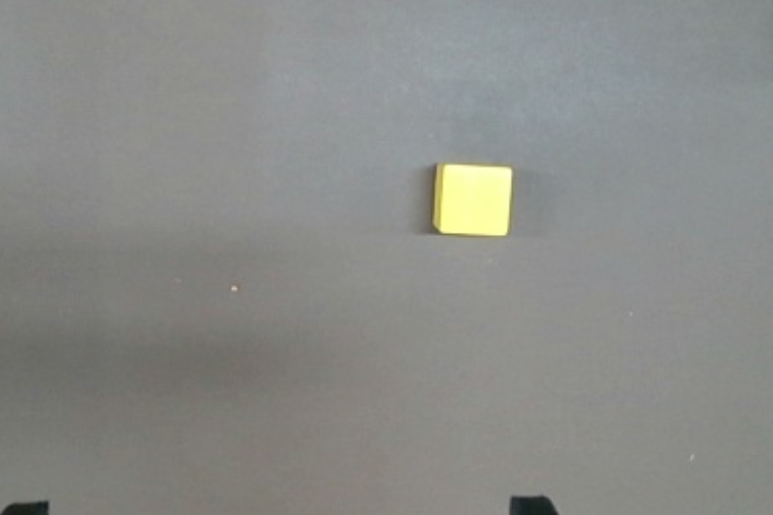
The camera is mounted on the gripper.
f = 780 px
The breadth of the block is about 5.6 centimeters.
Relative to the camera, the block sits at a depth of 56.1 centimeters.
